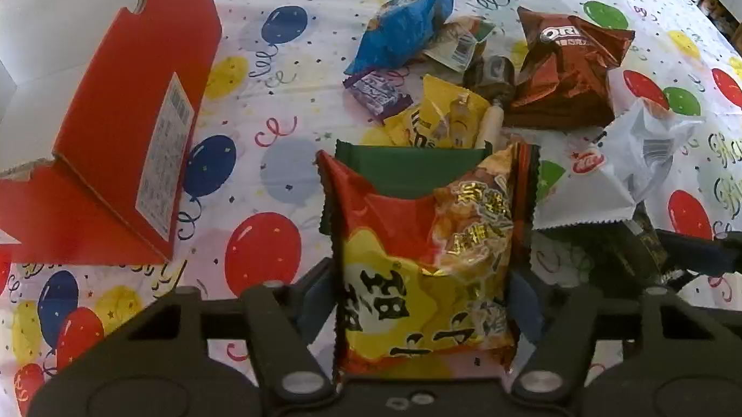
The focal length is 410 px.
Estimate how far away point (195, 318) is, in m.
0.076
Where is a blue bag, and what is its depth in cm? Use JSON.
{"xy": [409, 19], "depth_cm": 23.5}
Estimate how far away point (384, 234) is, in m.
0.135
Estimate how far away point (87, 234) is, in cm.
14.4
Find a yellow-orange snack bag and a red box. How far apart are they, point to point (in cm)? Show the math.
Yellow-orange snack bag: pixel (424, 266), depth: about 12.8 cm
Red box: pixel (102, 85), depth: about 13.3 cm
Difference in the image plane: about 15.7 cm
Depth difference = 13.3 - 12.8 = 0.5 cm
Straight-line distance = sqrt(difference in the image plane^2 + depth difference^2) = sqrt(15.7^2 + 0.5^2) = 15.7 cm
